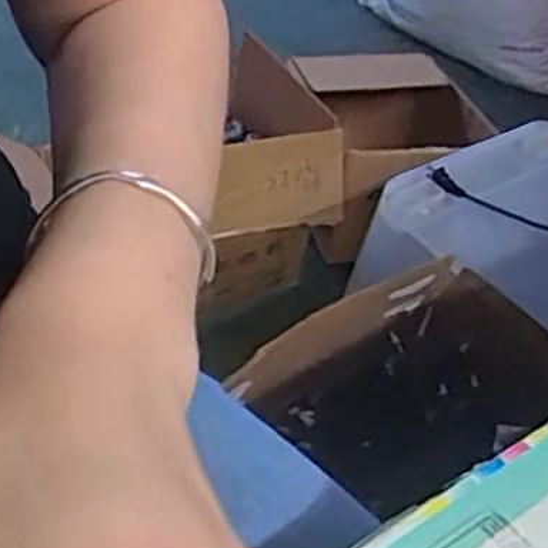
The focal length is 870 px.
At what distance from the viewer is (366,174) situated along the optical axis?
3.908 feet

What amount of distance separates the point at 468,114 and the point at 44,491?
4.101 ft

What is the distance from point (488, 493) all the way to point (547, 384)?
0.462 meters

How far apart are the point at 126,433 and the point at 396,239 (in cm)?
82.4

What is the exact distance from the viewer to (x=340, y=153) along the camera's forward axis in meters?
1.105

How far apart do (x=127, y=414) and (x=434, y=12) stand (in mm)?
1582

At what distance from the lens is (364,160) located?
1.195 metres

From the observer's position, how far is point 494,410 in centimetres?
73.8

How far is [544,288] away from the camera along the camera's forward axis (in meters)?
0.943

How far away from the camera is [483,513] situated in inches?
10.66

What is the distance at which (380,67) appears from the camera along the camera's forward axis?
1.509 metres

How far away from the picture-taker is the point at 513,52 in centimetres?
174.2

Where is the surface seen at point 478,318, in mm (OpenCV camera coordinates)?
(172, 36, 785)

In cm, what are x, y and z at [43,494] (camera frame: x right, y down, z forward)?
(-3.9, 3.7, 14.8)

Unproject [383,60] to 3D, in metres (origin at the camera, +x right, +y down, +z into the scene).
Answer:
(0.184, -0.368, 1.510)

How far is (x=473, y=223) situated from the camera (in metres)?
0.983
